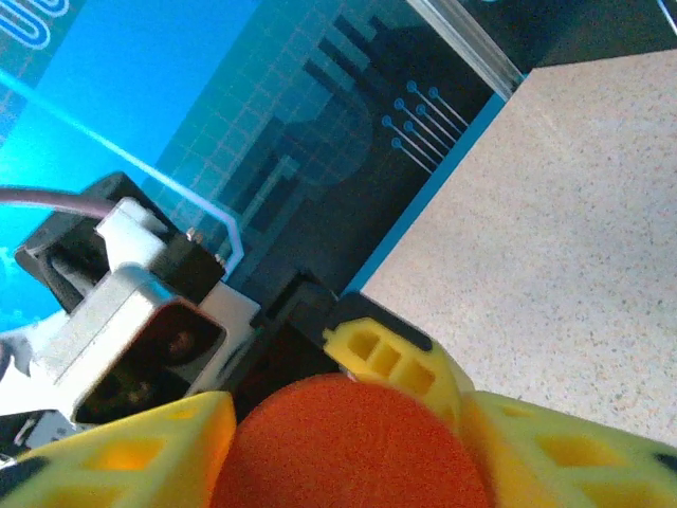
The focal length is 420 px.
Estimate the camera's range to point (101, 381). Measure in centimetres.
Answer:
I'd estimate 10.9 cm.
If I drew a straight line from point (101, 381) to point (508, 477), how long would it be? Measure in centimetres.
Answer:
Around 10.0 cm, point to point.
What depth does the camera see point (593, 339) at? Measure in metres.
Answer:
Roughly 0.360 m.
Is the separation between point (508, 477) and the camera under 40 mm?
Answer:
Nope
